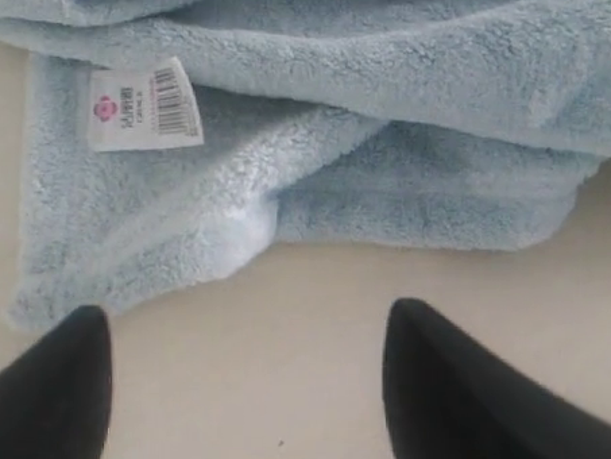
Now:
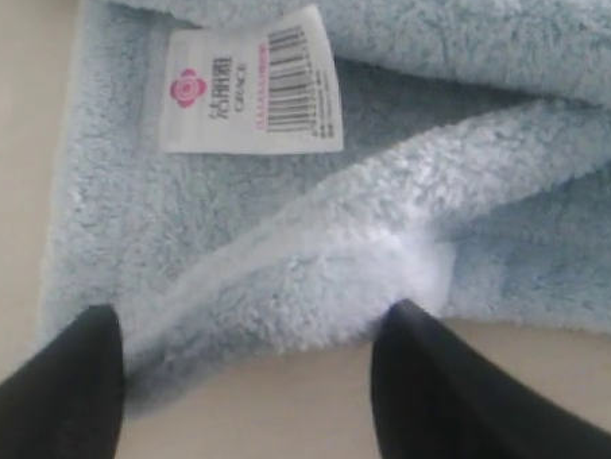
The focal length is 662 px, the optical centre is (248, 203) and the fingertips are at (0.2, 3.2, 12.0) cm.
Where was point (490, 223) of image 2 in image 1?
[298, 185]
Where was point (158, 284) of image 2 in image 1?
[95, 236]
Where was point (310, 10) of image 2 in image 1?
[174, 59]
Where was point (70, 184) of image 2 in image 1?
[32, 176]
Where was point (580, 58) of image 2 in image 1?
[328, 83]
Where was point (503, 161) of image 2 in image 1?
[298, 157]
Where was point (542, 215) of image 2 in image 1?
[332, 174]
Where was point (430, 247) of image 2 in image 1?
[262, 211]
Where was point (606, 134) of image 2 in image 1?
[356, 128]
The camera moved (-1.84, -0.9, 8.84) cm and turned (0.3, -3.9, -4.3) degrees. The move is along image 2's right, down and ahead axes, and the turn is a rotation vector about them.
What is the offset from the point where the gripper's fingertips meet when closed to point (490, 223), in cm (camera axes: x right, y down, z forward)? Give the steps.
In image 1: (298, 185)
Lens distortion: small
Without the rotation = (298, 185) rotated by (-0.3, 3.9, 4.3) degrees = (345, 194)
Shift in x = 345 - 490 = -145 px
Pixels from centre = 345 - 248 = 97 px
Depth = (focal length * move right - pixels from centre * move ahead) / shift = (662 * (-1.84) - 97 * 8.84) / (-145) = (-1218.08 - 857.48) / (-145) = -2075.56 / (-145) = 14.3 cm
Right of the camera = (x - centre x) * depth / focal length = (490 - 248) * 14.3 / 662 = 5.2 cm
Down from the camera = (y - centre y) * depth / focal length = (223 - 203) * 14.3 / 662 = 0.4 cm
From the fingertips = (right, down, depth) - fingertips = (5.2, 0.4, 14.3) - (0.2, 3.2, 12.0) = (5.0, -2.8, 2.3) cm
If I closed now, would that point be between the fingertips? no
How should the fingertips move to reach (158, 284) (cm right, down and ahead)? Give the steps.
In image 1: (95, 236)
Lens distortion: small
Without the rotation = (95, 236) rotated by (-0.3, 3.9, 4.3) degrees = (140, 229)
Shift in y = 229 - 284 = -55 px
Pixels from centre = 229 - 203 = 26 px
Depth = (focal length * move down - pixels from centre * move ahead) / shift = (662 * (-0.9) - 26 * 8.84) / (-55) = (-595.8 - 229.84) / (-55) = -825.64 / (-55) = 15.0 cm
Right of the camera = (x - centre x) * depth / focal length = (158 - 248) * 15.0 / 662 = -2.0 cm
Down from the camera = (y - centre y) * depth / focal length = (284 - 203) * 15.0 / 662 = 1.8 cm
From the fingertips = (right, down, depth) - fingertips = (-2.0, 1.8, 15.0) - (0.2, 3.2, 12.0) = (-2.2, -1.4, 3.0) cm
If I closed now, would that point be between the fingertips? no
